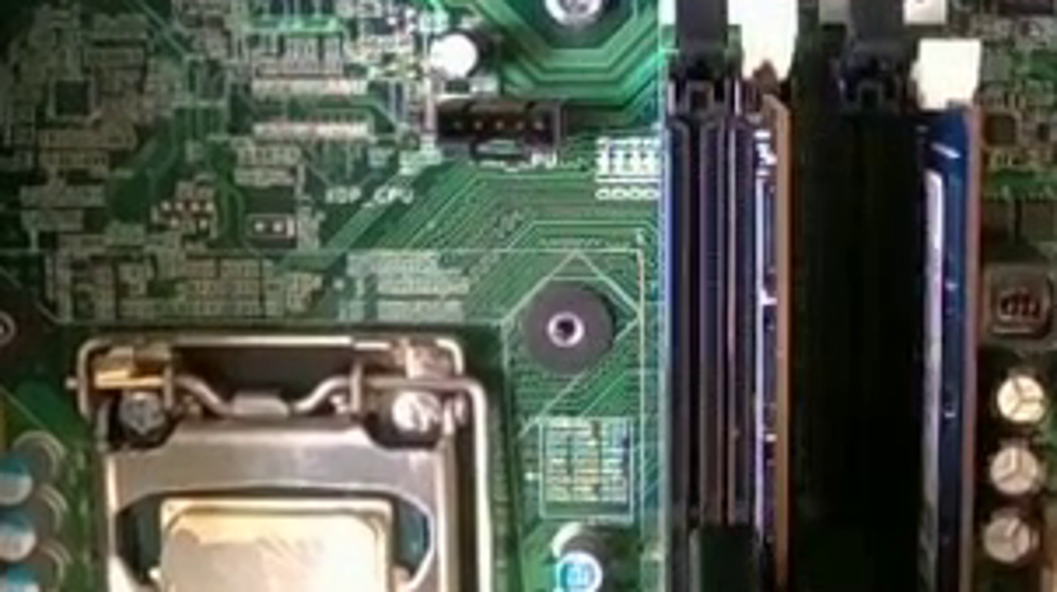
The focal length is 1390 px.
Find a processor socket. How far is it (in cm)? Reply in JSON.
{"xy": [288, 478], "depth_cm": 18.0}
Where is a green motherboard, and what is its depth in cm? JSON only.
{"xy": [92, 362], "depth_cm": 17.7}
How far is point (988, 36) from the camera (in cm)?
17.9
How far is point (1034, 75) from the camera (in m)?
0.180
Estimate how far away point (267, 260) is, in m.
0.180
